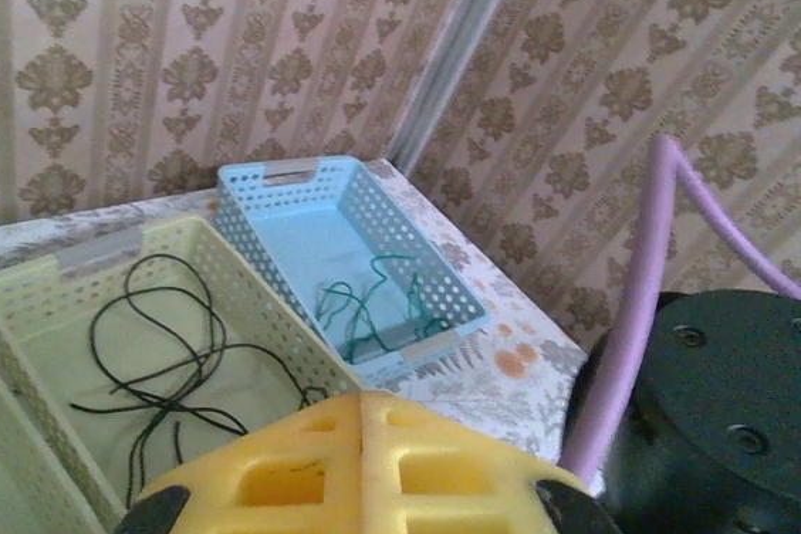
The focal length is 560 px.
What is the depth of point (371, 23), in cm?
74.3
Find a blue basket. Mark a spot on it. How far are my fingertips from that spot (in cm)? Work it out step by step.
Where the fingertips would meet: pixel (362, 422), depth ≈ 9.4 cm
Blue basket: pixel (310, 222), depth ≈ 74.8 cm
Forward = object depth - fingertip depth = 74.8 - 9.4 = 65.4 cm
Right of the fingertips ≈ -5.7 cm
Down from the fingertips ≈ -3.1 cm
Straight-line distance = √(forward² + right² + down²) = √(65.4² + (-5.7)² + (-3.1)²) = 65.7 cm
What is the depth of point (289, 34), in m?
0.67
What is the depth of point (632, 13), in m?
0.68
